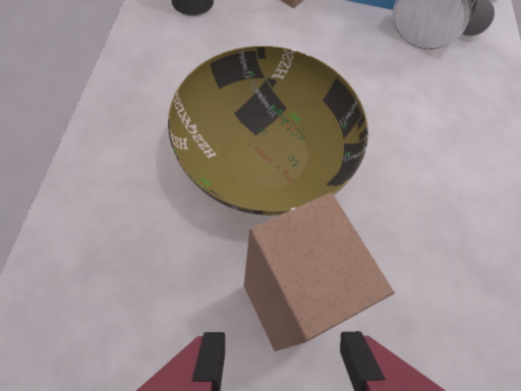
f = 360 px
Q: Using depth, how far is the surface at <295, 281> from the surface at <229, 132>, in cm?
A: 23.7 cm
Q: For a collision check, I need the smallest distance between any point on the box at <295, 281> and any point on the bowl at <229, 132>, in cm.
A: 2.8 cm
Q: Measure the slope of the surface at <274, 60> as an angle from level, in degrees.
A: 71 degrees
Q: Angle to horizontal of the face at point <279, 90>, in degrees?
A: 41 degrees
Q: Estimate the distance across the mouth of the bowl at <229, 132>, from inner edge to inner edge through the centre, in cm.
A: 17.6 cm
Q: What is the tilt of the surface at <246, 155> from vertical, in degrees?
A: 90 degrees
